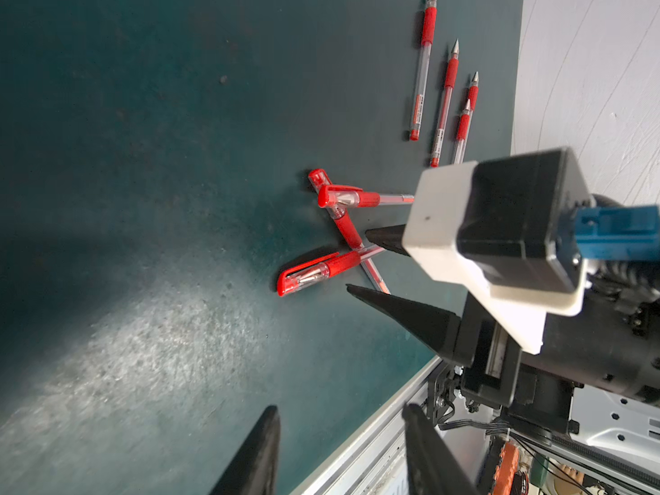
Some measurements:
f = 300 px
Using the gripper's own axes, the move from the fingertips to the pen located at (x=428, y=28) is 8.0 centimeters to the right, 13.5 centimeters up and 27.3 centimeters forward.
